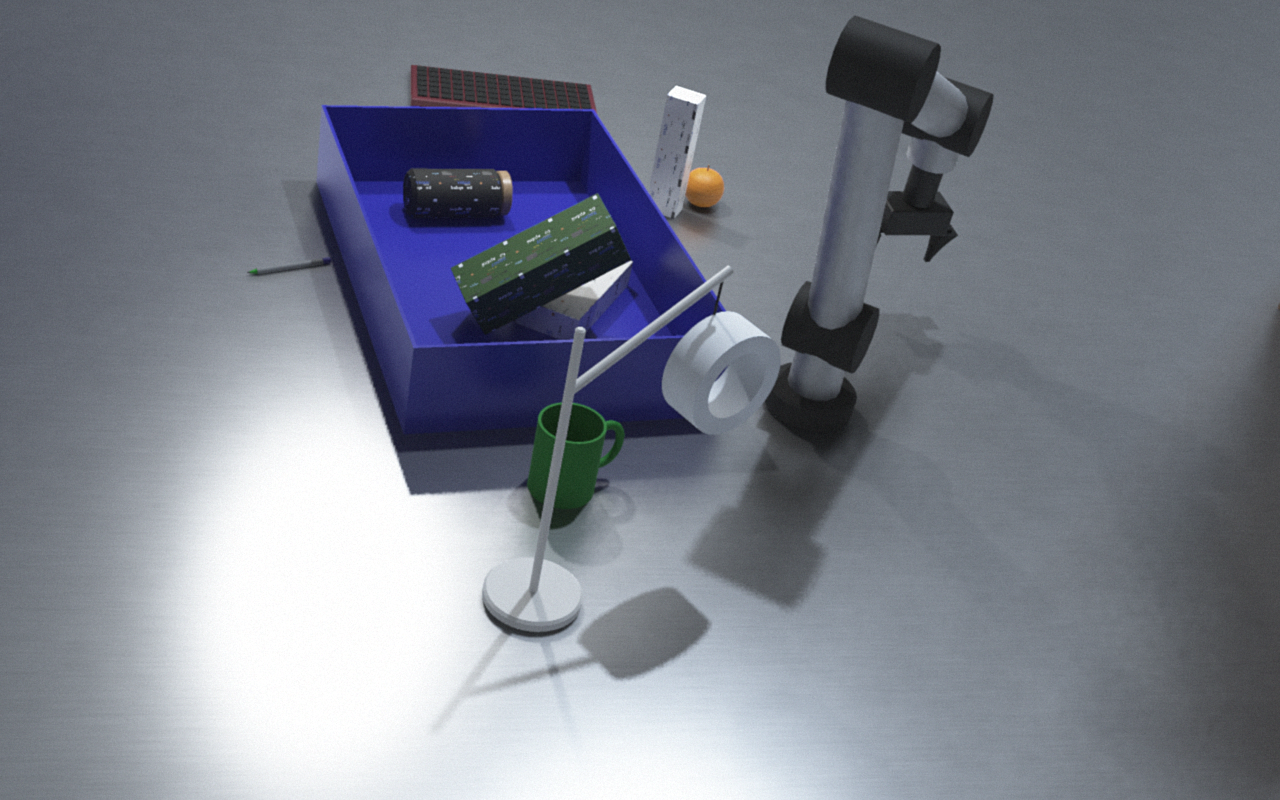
### From the camera's point of view, how much farther is the keyboard at <494, 90> than the mug at <575, 454>? Report lengths in m. Digits only.
0.87

### From where this photo was taken, how far away is the jar at <457, 193>? Report lengths in m. Digits only.
2.23

### How far from the camera would you say the spot at pixel <523, 208> is? Report lengths in m. Digits only.
2.34

